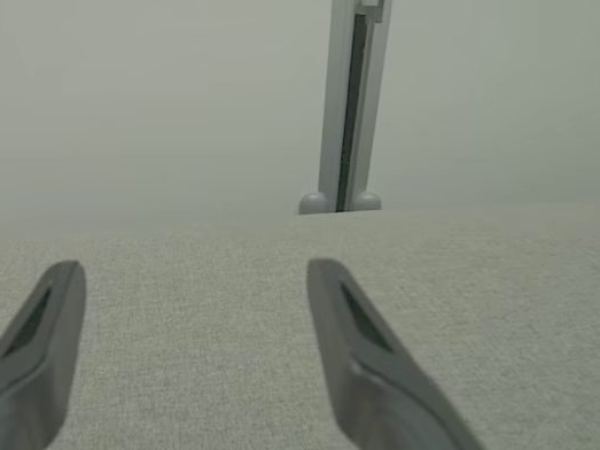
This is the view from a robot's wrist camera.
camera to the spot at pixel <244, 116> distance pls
Somewhere near 0.751 m.

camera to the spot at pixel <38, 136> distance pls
Somewhere near 0.696 m.

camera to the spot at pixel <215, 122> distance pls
Somewhere near 0.745 m.

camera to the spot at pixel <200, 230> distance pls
Somewhere near 0.449 m.

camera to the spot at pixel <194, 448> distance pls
Somewhere near 0.242 m.

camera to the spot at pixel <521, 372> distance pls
Somewhere near 0.302 m.

